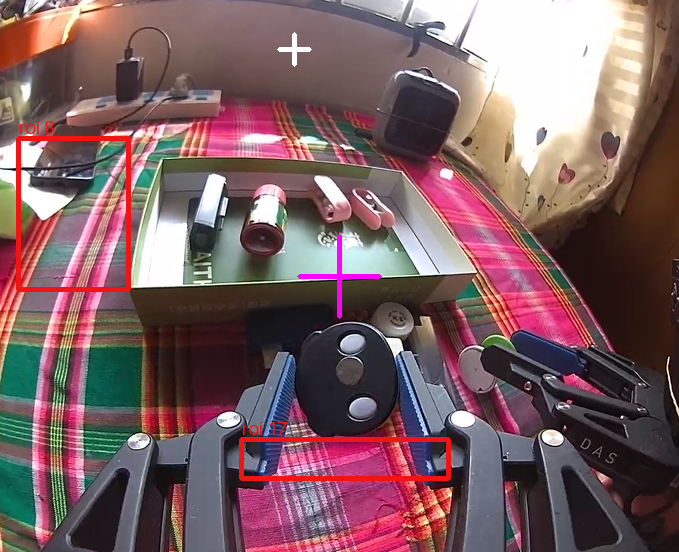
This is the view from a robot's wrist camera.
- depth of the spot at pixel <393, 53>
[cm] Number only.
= 50
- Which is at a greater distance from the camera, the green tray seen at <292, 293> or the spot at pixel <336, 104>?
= spot at pixel <336, 104>
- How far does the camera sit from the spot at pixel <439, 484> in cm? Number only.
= 6
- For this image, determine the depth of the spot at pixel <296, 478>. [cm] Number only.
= 13
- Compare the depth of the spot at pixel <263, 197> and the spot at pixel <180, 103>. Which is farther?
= spot at pixel <180, 103>
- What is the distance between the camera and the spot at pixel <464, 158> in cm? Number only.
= 54
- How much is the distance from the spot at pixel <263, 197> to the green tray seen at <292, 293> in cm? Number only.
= 9
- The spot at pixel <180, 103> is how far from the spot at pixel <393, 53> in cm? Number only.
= 42
